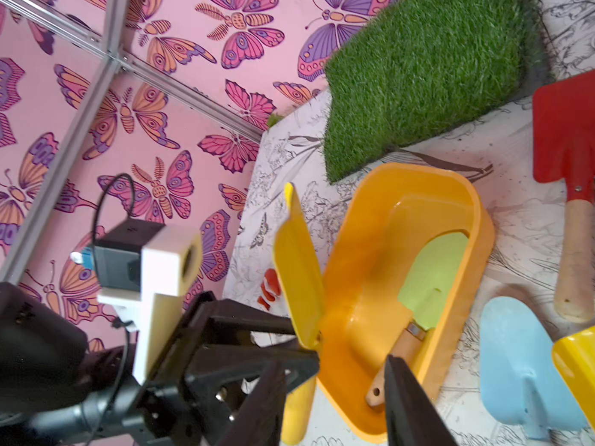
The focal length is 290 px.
### Is the pale green shovel at pixel <433, 279> beyond where the jaws end up after a 0.1 metres advance along their pointing direction? (Y/N)
Y

### side-to-side offset of the pale green shovel at pixel <433, 279> from fingertips
Right by 0.104 metres

